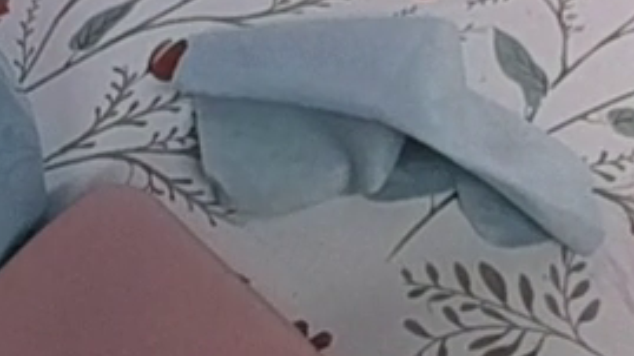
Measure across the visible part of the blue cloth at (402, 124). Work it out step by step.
Real size ≈ 10.0 cm
Edges: (192, 98), (561, 144)
Size in pixels = √((561 - 192)² + (144 - 98)²) = 372 px
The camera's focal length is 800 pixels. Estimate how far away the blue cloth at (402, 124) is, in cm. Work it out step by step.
Depth = focal length × real size / size in pixels = 800 × 10.0 / 372 = 21.5 cm
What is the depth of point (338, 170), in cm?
20.9
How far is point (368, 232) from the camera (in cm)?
20.8
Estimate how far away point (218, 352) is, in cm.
16.7
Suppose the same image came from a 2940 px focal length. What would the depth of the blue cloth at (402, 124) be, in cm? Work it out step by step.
Depth = focal length × real size / size in pixels = 2940 × 10.0 / 372 = 79.0 cm
